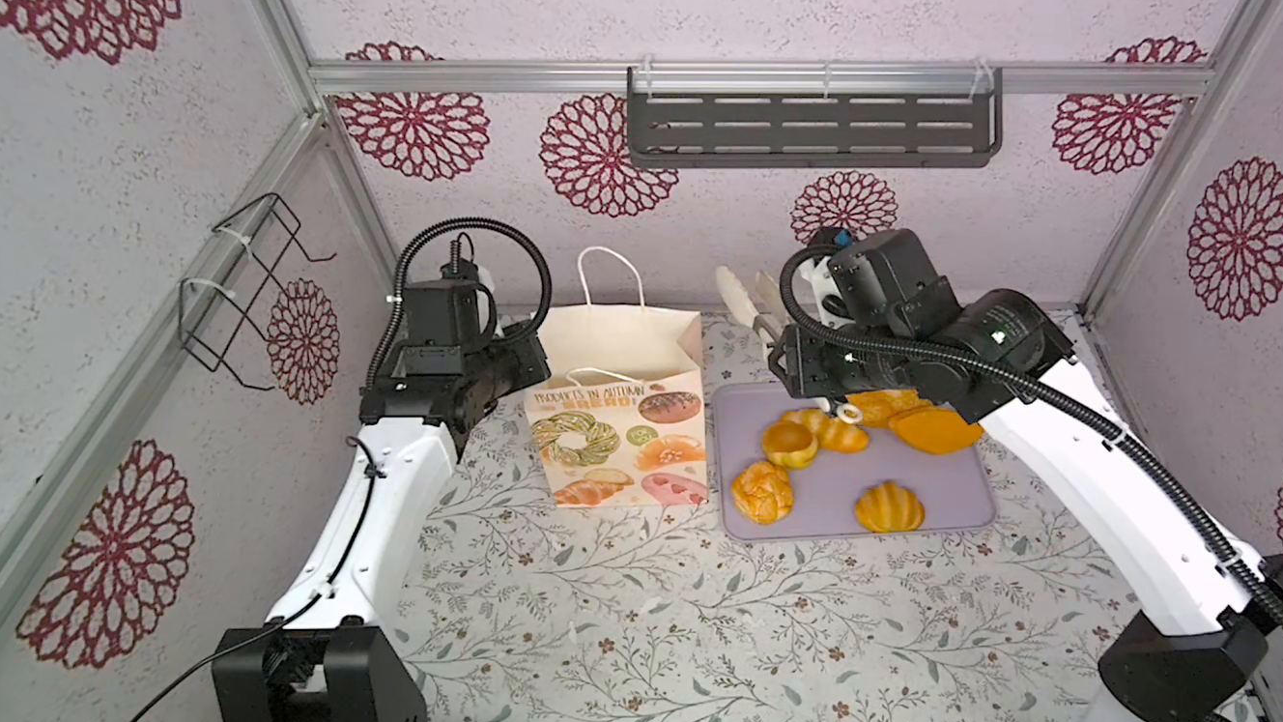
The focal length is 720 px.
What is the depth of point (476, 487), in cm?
102.1
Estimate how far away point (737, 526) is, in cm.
97.2
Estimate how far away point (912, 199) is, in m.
1.13
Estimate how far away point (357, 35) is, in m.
0.91
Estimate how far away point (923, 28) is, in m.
0.92
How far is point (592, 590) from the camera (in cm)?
92.6
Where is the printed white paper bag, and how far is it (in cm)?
(616, 419), 86.5 cm
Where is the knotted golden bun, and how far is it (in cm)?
(763, 492), 96.7 cm
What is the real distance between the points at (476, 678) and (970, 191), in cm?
97.1
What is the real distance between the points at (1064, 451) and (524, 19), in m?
0.81
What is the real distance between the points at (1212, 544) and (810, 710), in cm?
52.3
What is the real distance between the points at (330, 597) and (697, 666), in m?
0.51
